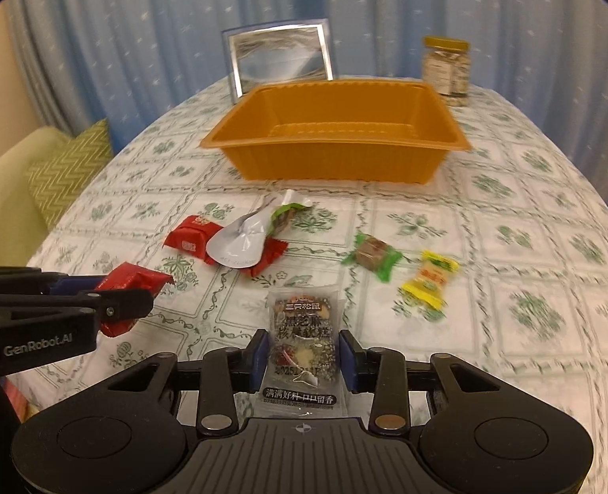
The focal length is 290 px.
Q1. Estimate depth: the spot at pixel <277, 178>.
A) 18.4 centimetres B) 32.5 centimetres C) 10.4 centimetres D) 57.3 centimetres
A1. B

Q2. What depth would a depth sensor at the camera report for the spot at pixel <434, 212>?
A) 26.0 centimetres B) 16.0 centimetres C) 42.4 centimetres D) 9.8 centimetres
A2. A

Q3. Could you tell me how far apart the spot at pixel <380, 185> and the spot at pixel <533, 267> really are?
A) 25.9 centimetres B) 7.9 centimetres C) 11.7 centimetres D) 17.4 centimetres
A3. D

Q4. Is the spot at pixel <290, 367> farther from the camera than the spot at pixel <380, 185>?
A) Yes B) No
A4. B

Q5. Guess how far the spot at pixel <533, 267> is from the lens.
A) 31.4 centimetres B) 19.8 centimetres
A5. B

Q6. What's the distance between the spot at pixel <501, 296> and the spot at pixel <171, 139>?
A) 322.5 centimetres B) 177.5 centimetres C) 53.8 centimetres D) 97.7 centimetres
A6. C

